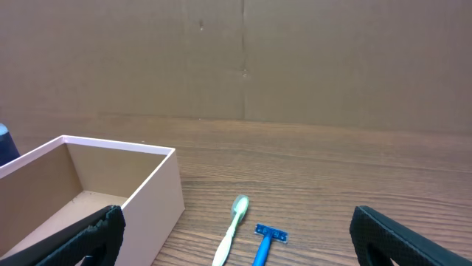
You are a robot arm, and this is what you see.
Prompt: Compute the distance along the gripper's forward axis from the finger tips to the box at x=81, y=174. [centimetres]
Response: approx. 24.6 centimeters

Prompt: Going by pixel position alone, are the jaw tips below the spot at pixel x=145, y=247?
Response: no

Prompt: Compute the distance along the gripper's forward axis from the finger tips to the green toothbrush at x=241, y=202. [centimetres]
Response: approx. 19.4 centimeters

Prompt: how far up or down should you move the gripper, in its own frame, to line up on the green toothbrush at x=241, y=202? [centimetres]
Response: down: 15.8 centimeters

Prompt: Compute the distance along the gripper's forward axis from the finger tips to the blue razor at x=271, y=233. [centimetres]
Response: approx. 14.8 centimeters

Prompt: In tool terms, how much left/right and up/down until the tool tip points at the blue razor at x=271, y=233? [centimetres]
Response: right: 4.6 centimeters / down: 16.8 centimeters

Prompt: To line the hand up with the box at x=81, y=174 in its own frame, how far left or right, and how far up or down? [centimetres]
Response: left: 24.8 centimeters / down: 15.1 centimeters

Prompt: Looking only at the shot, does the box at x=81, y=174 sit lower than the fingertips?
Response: no

